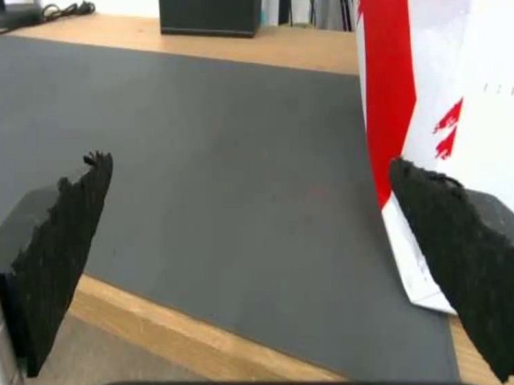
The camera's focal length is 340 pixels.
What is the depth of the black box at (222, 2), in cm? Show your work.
Actual size: about 20.9 cm
Edges: (159, 2), (260, 2)
Size in pixels = 260 - 159 = 101 px
Depth = focal length * actual size / size in pixels = 340 * 20.9 / 101 = 70.4 cm
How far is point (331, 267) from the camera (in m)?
0.242
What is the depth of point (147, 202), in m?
0.300
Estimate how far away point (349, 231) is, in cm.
26.8
